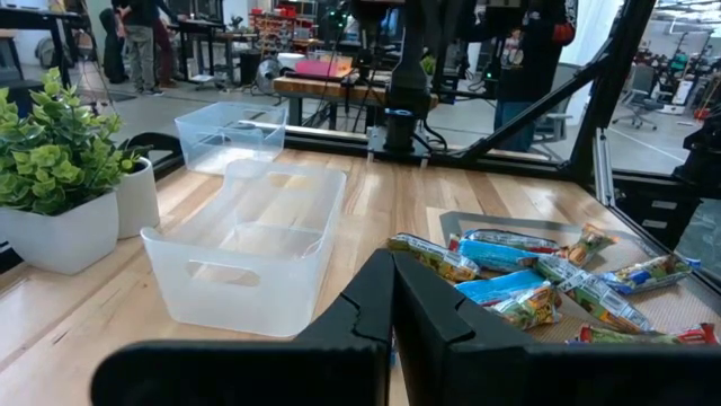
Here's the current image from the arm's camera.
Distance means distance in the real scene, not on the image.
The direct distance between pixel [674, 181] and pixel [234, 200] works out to 85.8 cm.
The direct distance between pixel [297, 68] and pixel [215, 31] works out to 306.8 cm.
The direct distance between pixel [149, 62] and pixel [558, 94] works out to 468.6 cm.
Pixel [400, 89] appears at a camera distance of 68.5 cm.
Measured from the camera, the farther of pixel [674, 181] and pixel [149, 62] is pixel [149, 62].
